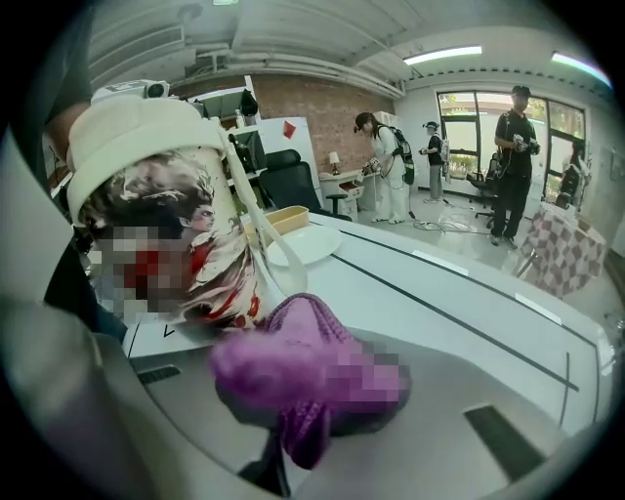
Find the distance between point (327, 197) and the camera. around 148.8cm
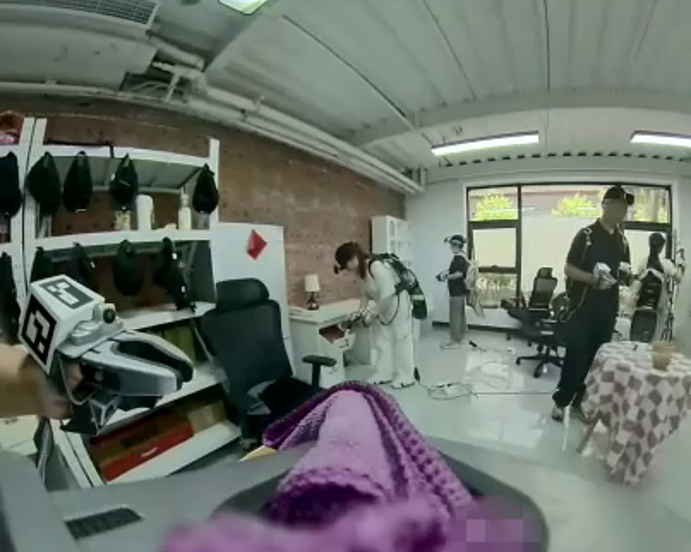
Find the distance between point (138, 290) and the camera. around 123.2cm
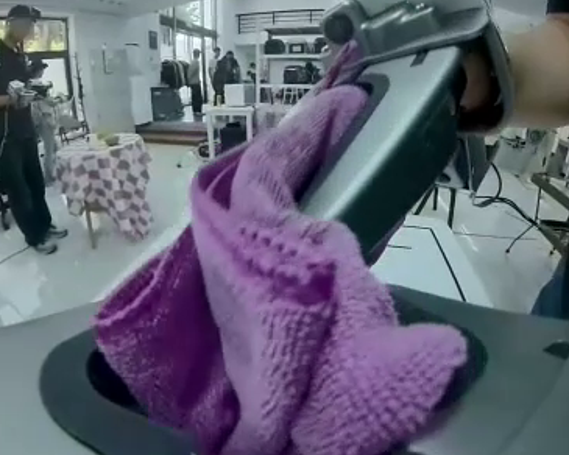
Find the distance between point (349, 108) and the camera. around 10.0cm
